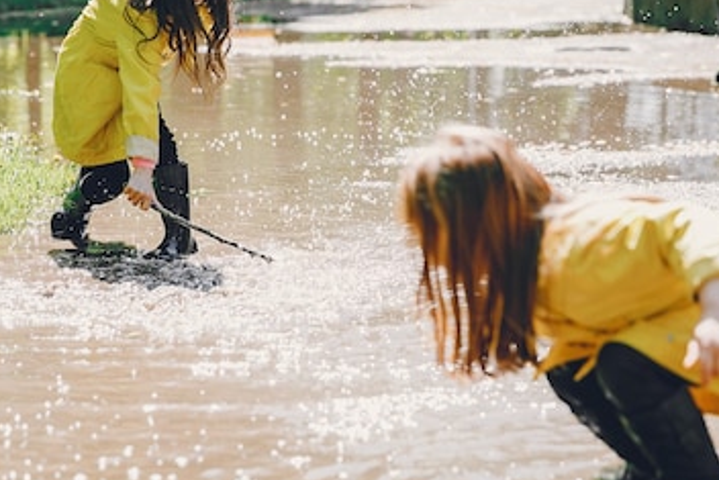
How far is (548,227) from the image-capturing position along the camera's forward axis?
11.4 ft

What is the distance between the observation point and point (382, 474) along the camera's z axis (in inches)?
161

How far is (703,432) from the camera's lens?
3490 millimetres

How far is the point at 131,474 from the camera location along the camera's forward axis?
4.10m

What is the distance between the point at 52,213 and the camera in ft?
24.1

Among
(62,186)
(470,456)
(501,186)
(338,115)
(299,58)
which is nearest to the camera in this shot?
(501,186)

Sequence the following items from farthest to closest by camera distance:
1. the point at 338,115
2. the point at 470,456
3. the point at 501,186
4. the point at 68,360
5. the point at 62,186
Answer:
the point at 338,115
the point at 62,186
the point at 68,360
the point at 470,456
the point at 501,186

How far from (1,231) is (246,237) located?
1.00 metres

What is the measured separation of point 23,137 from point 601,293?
660 cm

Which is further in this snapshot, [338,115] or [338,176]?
[338,115]

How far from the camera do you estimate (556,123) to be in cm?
1039

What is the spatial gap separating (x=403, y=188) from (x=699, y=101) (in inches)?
320

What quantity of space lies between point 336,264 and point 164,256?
2.25 ft

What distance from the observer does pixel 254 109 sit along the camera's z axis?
1123 cm

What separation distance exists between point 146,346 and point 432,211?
208 cm

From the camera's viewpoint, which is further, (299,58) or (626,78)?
(299,58)

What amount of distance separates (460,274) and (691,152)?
5.83 metres

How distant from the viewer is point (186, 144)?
31.7ft

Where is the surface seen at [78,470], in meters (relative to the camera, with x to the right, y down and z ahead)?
(-0.67, 0.55, 4.13)

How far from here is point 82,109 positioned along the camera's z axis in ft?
21.5

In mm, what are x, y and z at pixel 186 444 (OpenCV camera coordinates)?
(-431, 510, 4337)

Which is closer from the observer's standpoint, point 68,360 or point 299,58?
point 68,360

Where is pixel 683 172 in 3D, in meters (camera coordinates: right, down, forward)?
(1.56, -0.33, 8.38)
